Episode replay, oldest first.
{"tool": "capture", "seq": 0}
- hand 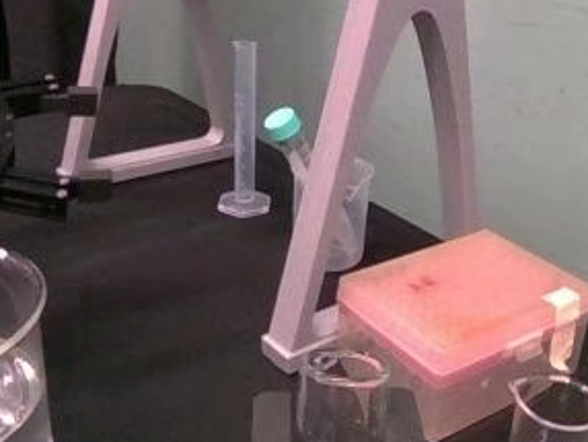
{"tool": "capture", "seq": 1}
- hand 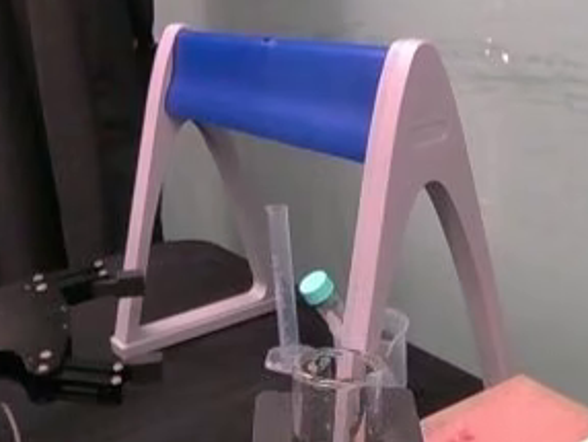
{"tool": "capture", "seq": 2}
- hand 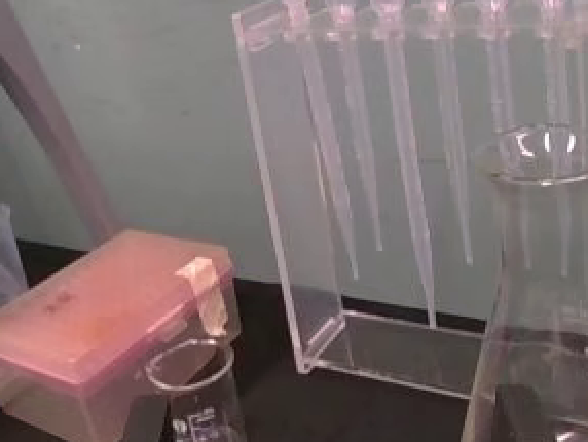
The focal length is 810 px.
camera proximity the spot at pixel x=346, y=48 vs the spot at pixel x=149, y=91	The spot at pixel x=346, y=48
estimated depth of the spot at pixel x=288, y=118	16 in
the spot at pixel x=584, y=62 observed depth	12 in
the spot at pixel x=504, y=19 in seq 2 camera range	12 in
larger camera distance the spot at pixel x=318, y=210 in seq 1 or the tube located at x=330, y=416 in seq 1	The spot at pixel x=318, y=210 in seq 1
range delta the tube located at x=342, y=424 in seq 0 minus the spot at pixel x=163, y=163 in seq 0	-21 in
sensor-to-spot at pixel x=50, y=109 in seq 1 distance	39 in
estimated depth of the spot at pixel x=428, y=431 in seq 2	15 in
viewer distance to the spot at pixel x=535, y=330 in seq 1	37 in
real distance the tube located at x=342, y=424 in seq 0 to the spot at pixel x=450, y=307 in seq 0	11 in
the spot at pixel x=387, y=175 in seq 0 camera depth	41 in
